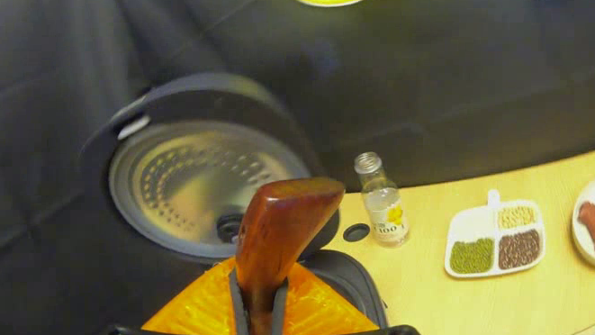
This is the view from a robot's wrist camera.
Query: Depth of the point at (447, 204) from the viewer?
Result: 0.532 m
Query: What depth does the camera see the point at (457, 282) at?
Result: 0.361 m
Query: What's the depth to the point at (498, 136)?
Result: 0.473 m
